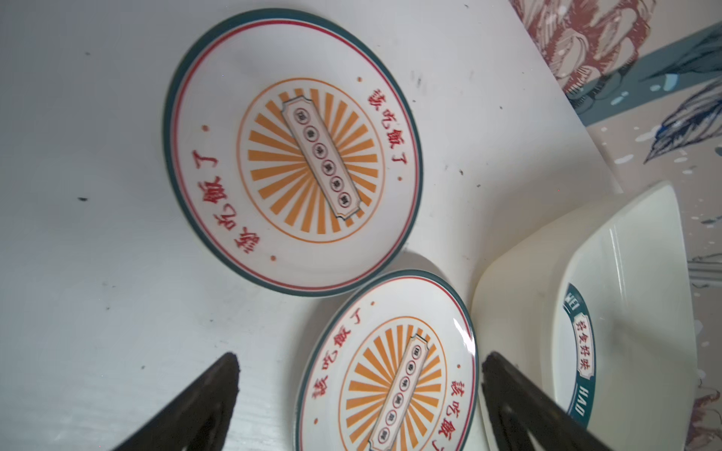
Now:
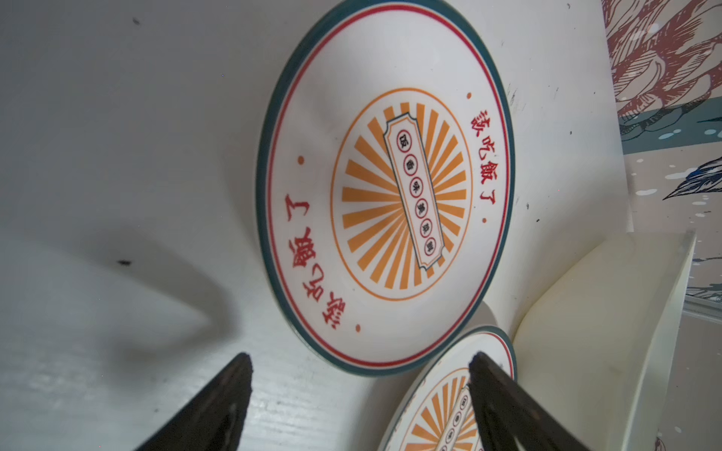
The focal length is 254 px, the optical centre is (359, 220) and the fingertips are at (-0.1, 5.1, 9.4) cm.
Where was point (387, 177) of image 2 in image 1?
[289, 143]
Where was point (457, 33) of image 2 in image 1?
[337, 37]
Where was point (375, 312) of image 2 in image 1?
[291, 248]
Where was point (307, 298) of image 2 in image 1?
[218, 226]
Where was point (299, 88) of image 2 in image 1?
[195, 78]
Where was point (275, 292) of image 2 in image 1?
[187, 217]
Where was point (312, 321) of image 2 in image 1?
[224, 244]
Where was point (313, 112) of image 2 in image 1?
[212, 96]
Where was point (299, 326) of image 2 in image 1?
[210, 244]
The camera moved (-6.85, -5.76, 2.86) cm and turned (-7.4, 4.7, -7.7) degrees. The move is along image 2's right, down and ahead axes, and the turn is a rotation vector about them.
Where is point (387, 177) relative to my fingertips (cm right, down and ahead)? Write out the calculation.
Match in image 1: (289, 143)
Lens distortion: small
Corrected for the turn = (289, 143) rotated by (7.4, -4.7, 7.7) degrees = (276, 92)
Disparity in x = 276 - 387 = -111 px
Pixels from centre = 276 - 359 = -83 px
Depth = (focal length × move right - pixels from centre × move ahead) / disparity = (254 × (-6.85) - (-83) × 2.86) / (-111) = (-1739.9 - (-237.38)) / (-111) = -1502.52 / (-111) = 13.5 cm
Right of the camera ≈ 1.5 cm
Down from the camera ≈ -2.1 cm
From the fingertips = (right, down, depth) - fingertips = (1.5, -2.1, 13.5) - (-0.1, 5.1, 9.4) = (1.6, -7.2, 4.1) cm
Between the fingers? no
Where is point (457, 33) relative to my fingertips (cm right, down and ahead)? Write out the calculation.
Match in image 1: (337, 37)
Lens distortion: small
Corrected for the turn = (337, 37) rotated by (7.4, -4.7, 7.7) degrees = (342, -23)
Disparity in x = 342 - 457 = -115 px
Pixels from centre = 342 - 359 = -17 px
Depth = (focal length × move right - pixels from centre × move ahead) / disparity = (254 × (-6.85) - (-17) × 2.86) / (-115) = (-1739.9 - (-48.62)) / (-115) = -1691.28 / (-115) = 14.7 cm
Right of the camera ≈ 5.7 cm
Down from the camera ≈ -10.1 cm
From the fingertips = (right, down, depth) - fingertips = (5.7, -10.1, 14.7) - (-0.1, 5.1, 9.4) = (5.8, -15.2, 5.3) cm
Between the fingers? no
